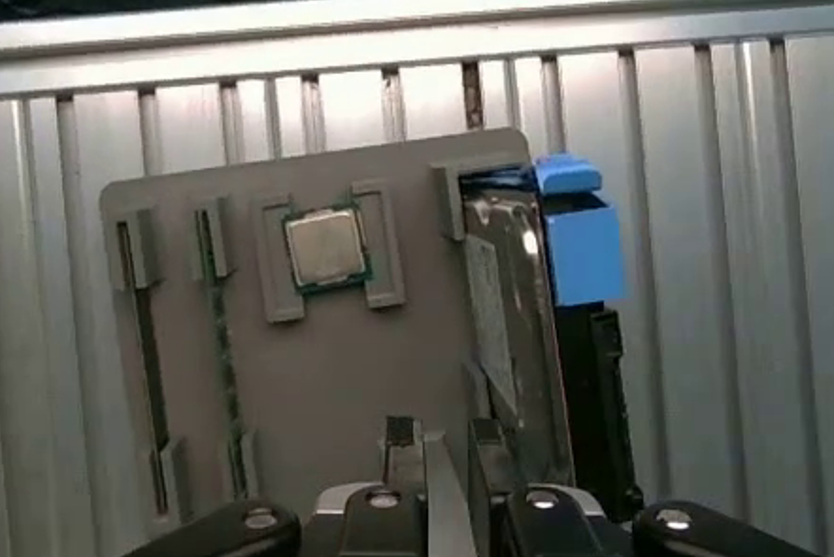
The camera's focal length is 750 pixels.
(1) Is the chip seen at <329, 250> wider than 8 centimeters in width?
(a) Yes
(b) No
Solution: (b)
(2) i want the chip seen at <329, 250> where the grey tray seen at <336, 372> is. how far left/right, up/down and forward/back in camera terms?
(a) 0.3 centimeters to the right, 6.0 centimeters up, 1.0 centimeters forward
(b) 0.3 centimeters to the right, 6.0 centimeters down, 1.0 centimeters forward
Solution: (b)
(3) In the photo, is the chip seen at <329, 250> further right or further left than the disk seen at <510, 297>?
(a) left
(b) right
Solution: (a)
